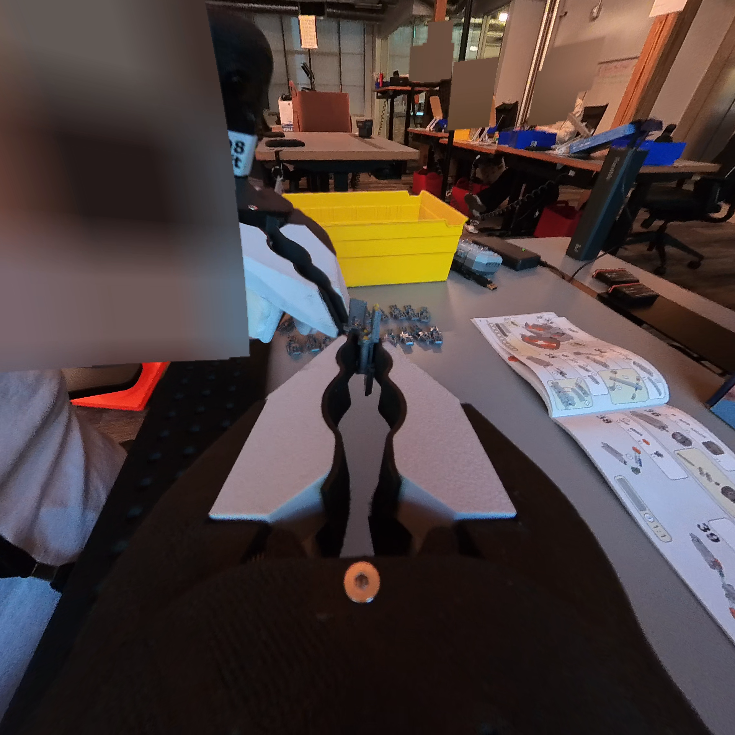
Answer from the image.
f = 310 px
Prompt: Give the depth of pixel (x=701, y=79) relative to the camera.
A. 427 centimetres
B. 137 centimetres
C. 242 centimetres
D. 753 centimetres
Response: A.

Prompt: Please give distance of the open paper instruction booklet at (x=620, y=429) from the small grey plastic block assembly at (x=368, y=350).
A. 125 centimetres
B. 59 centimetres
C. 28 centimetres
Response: C.

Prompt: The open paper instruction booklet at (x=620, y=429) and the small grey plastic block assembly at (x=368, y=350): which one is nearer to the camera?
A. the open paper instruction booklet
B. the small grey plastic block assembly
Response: B.

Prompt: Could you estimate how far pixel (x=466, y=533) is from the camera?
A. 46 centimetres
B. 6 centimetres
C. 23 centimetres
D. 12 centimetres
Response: B.

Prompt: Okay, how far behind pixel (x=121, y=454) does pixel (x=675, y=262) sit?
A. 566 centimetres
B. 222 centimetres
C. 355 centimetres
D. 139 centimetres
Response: B.

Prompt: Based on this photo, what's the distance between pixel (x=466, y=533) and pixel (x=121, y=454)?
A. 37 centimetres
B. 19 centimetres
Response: A.

